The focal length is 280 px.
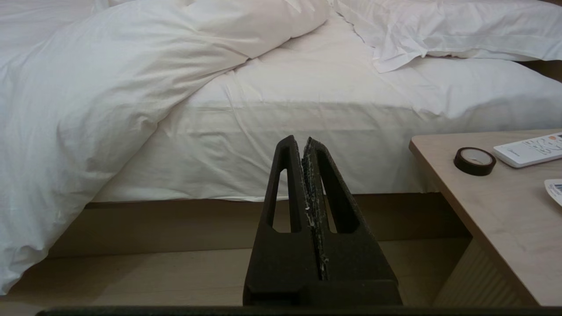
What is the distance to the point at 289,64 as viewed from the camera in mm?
632

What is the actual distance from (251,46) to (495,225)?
535mm

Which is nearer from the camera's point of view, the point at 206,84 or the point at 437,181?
the point at 437,181

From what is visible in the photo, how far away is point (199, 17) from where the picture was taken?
0.554 meters

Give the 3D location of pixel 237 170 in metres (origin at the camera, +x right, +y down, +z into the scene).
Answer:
(-0.093, 0.024, 0.605)

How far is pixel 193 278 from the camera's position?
83.6 cm

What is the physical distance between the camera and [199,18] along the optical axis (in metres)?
0.554

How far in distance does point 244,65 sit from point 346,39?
1.100 ft

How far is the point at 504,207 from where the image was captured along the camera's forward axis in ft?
1.225

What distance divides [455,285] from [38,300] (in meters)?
1.075

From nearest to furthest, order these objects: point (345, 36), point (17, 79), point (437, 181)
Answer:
point (437, 181) → point (17, 79) → point (345, 36)

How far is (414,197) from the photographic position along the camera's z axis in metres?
0.821

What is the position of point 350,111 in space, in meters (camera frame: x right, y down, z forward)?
(0.132, -0.090, 0.542)

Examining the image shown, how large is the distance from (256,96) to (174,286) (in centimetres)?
61.5

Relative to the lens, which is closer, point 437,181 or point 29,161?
point 437,181

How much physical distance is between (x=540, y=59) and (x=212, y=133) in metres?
0.735

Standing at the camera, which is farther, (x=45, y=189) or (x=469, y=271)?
(x=469, y=271)

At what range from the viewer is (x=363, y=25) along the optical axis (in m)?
0.803

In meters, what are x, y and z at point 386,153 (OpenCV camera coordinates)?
(0.215, -0.012, 0.579)

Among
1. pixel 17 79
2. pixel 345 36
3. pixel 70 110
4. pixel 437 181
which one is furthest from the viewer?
pixel 345 36

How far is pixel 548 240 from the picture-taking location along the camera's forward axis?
0.329 meters

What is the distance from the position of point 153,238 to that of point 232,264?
0.252 metres

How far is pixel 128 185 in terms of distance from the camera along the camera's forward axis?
621mm
